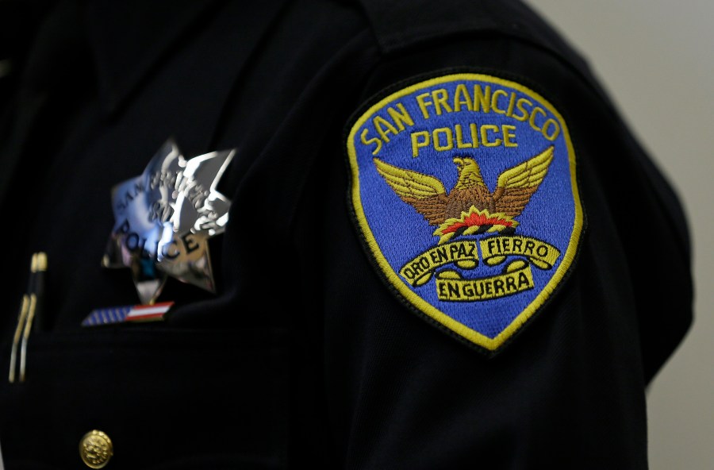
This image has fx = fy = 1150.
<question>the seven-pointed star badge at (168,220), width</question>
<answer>6.8 centimetres</answer>
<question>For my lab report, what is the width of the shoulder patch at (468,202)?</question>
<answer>10.6 centimetres</answer>
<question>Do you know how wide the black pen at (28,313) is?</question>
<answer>1.0 centimetres</answer>
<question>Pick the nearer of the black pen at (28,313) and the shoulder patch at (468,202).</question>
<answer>The shoulder patch</answer>
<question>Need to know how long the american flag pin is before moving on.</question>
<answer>4.0 centimetres</answer>
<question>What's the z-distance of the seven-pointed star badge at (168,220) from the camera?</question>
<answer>50.5 centimetres</answer>
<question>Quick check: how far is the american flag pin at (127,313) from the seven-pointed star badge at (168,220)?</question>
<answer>4.6 centimetres</answer>
